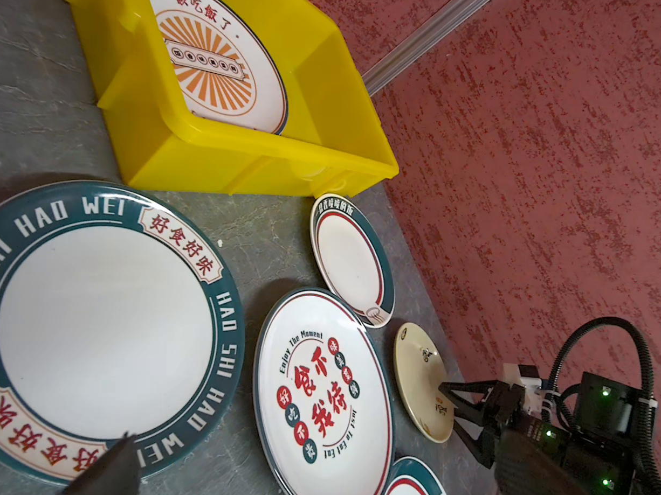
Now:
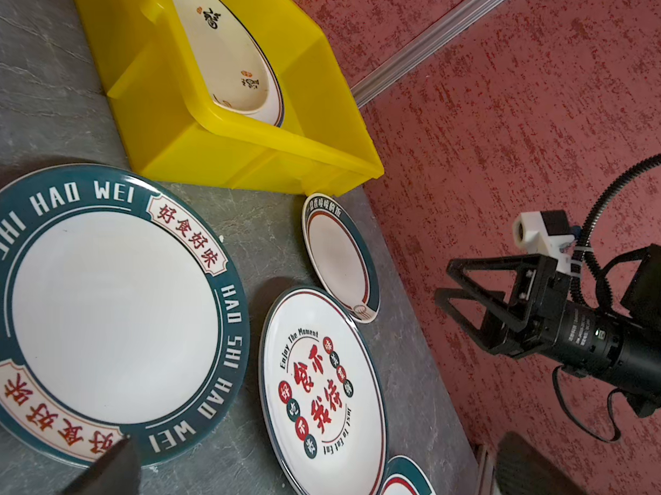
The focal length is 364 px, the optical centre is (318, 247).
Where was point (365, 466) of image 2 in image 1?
[367, 470]
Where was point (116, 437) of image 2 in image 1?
[101, 453]
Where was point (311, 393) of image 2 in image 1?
[313, 396]
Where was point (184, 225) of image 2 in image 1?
[177, 234]
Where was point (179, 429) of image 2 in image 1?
[167, 442]
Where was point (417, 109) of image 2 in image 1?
[437, 91]
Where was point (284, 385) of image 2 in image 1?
[283, 390]
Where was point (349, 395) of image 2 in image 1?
[354, 396]
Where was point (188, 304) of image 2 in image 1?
[180, 313]
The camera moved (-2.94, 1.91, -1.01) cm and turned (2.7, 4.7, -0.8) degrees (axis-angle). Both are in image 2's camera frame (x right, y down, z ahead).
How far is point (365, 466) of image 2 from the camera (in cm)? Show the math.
In image 1: (367, 470)
Lens distortion: small, but non-square pixels can throw off triangulation
Estimated depth ≈ 36.4 cm
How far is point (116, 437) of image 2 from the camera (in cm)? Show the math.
In image 1: (101, 453)
Lens distortion: small, but non-square pixels can throw off triangulation
Estimated depth ≈ 19.8 cm
